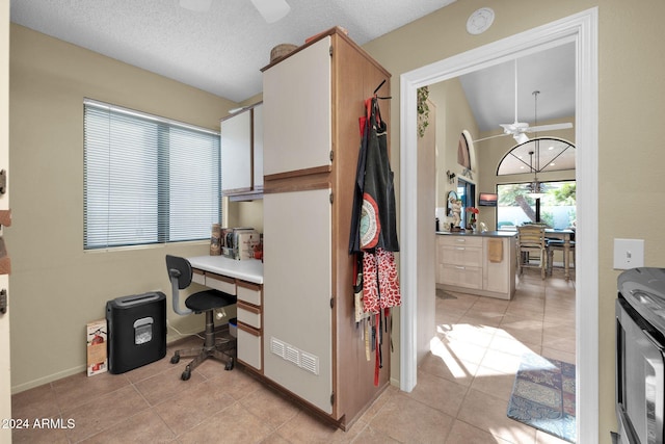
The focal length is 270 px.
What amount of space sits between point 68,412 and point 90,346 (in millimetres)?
519

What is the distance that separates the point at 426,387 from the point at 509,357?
0.97m

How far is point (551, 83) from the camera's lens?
5.02 m

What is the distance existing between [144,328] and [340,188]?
2134 mm

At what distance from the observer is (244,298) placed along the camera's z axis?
2.09 metres

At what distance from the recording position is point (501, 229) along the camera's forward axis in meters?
7.61

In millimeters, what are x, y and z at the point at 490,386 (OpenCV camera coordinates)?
(1195, 1238, 2049)

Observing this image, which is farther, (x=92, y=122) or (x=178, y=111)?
(x=178, y=111)

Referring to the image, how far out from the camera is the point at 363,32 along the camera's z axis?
204 cm

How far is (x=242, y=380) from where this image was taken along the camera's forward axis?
214 centimetres

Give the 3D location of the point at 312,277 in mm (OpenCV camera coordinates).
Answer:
(-123, 335, 1652)

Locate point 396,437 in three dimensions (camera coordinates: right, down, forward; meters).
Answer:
(0.37, 1.24, 1.57)

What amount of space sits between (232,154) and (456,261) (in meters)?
3.76

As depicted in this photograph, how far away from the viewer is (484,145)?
778 cm

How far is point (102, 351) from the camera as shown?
7.37 ft

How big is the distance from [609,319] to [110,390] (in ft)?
10.4

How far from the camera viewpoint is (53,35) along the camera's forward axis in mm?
2094

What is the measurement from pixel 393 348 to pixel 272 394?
3.09ft

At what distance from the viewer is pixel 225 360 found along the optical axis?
2.31 metres

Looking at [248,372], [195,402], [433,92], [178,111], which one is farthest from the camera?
[433,92]

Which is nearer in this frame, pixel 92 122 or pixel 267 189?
pixel 267 189

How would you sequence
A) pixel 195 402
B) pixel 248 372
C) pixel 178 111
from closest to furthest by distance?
1. pixel 195 402
2. pixel 248 372
3. pixel 178 111
